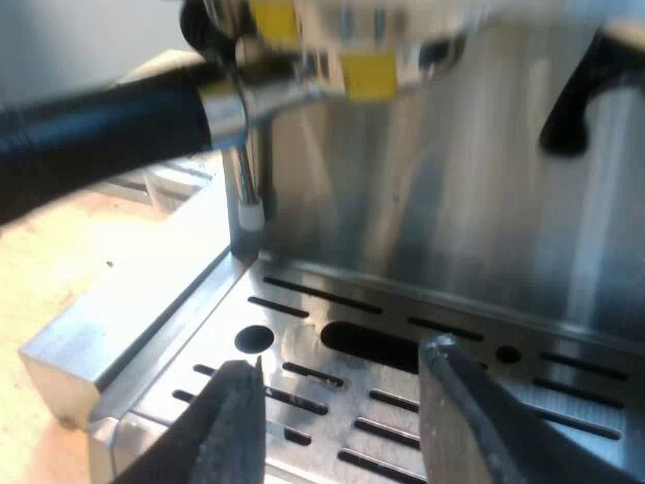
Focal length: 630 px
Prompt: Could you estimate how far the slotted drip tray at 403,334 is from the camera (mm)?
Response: 292 mm

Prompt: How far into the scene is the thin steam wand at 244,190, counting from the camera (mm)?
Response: 317 mm

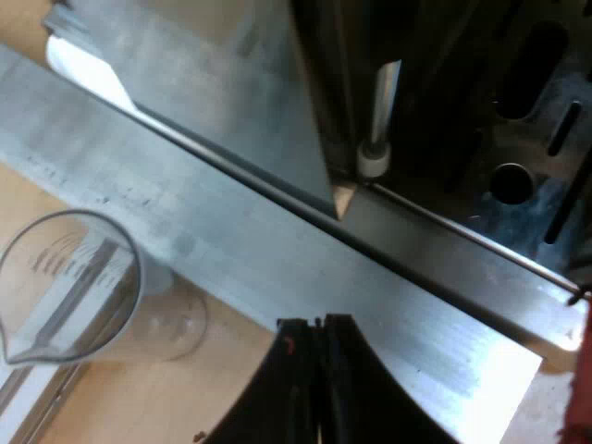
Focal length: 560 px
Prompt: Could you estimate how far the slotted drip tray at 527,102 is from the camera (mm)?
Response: 261 mm

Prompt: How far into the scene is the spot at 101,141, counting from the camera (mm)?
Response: 278 mm

